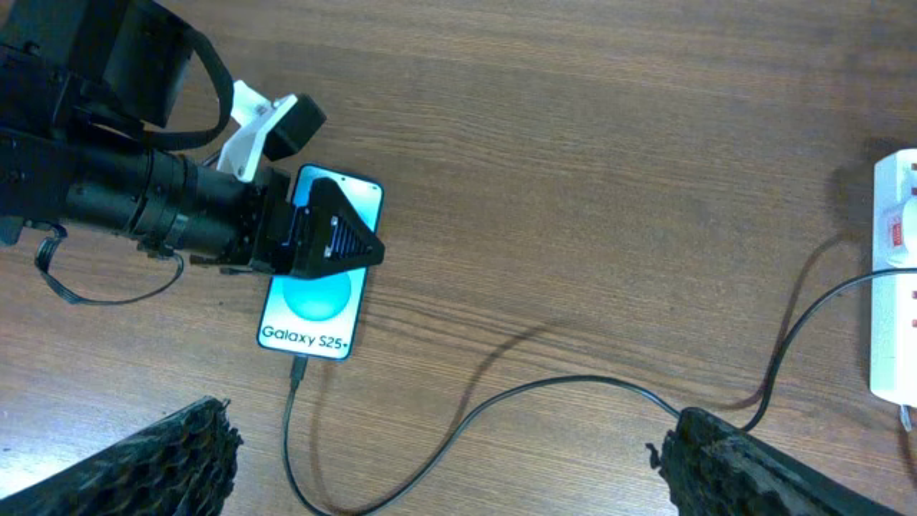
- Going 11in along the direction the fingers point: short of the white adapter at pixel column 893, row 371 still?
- no
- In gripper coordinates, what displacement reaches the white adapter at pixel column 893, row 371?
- 13in right, 6in down, 8in forward
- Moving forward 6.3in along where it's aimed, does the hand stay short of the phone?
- yes
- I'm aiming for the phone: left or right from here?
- left
